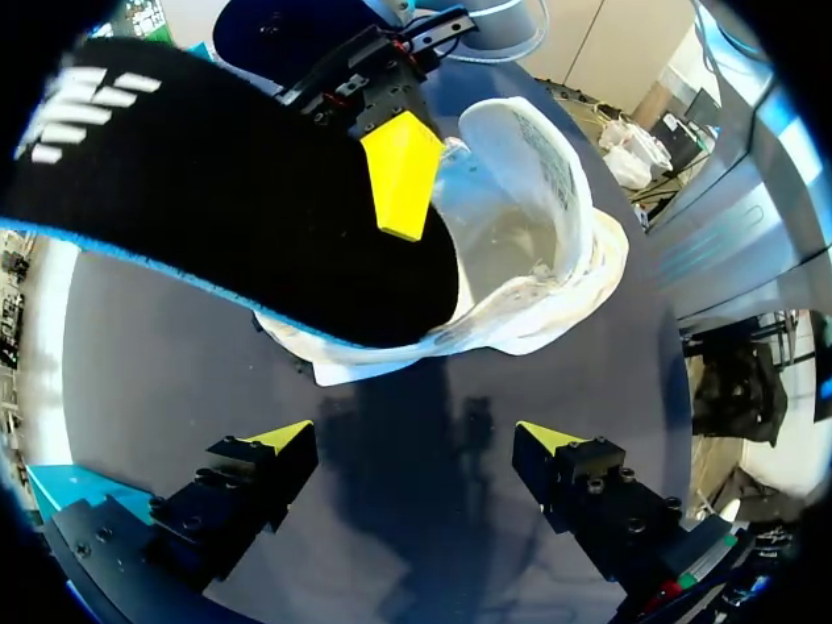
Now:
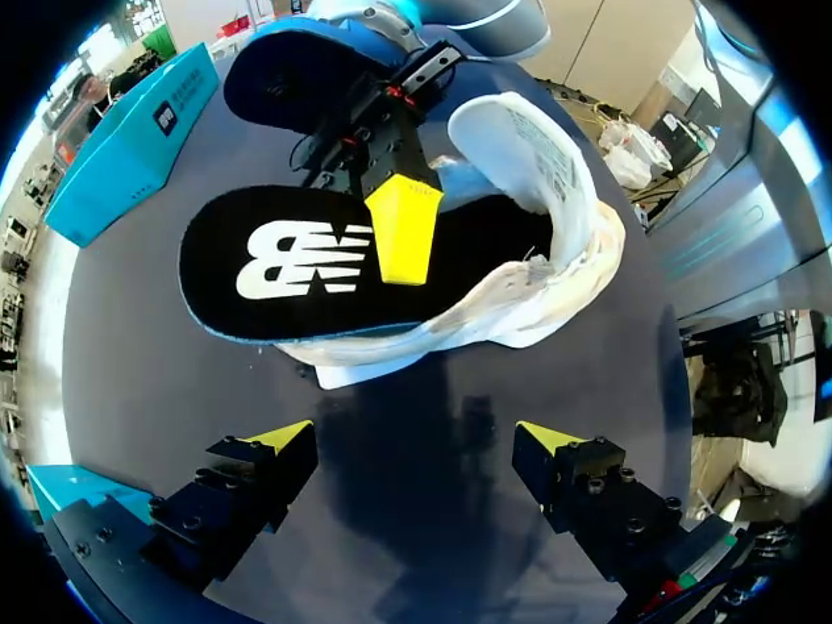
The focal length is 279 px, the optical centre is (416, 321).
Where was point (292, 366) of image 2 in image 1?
[290, 362]
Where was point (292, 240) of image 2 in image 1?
moved
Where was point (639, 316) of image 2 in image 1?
[638, 317]
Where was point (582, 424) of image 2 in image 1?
[582, 424]
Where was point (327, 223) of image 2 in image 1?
moved
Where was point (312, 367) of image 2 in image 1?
[310, 364]
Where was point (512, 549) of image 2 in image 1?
[512, 549]
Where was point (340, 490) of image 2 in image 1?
[340, 490]
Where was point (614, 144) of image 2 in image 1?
[614, 144]
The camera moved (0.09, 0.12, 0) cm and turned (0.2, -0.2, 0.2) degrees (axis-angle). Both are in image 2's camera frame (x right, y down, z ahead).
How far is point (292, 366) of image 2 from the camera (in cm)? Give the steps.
Match in image 1: (290, 362)
Lens distortion: too large to triangulate
Estimated depth ~ 20.0 cm
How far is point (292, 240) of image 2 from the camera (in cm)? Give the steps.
Match in image 1: it moved, so can't triangulate
Estimated depth ~ 8.3 cm
